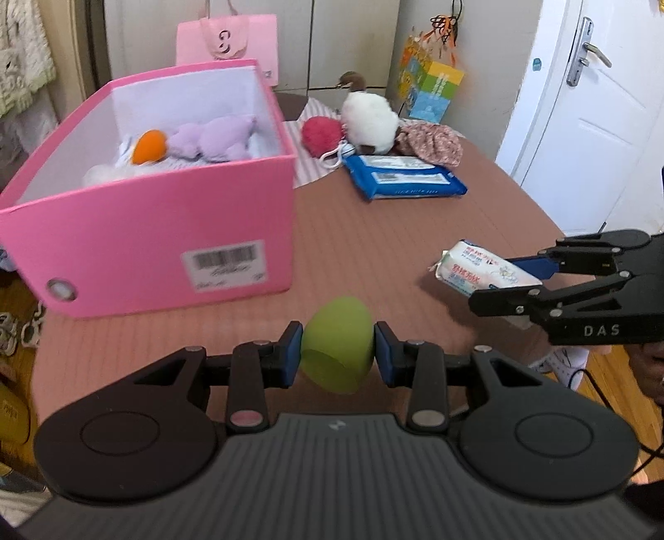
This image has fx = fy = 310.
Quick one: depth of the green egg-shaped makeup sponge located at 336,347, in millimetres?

136 millimetres

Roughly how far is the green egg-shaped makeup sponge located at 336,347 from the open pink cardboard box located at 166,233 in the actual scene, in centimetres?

10.8 centimetres

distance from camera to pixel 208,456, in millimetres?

44 millimetres

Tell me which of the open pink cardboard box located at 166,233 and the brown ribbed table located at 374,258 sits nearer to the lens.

the open pink cardboard box

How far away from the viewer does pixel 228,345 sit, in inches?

7.4 inches

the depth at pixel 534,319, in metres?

0.145 metres

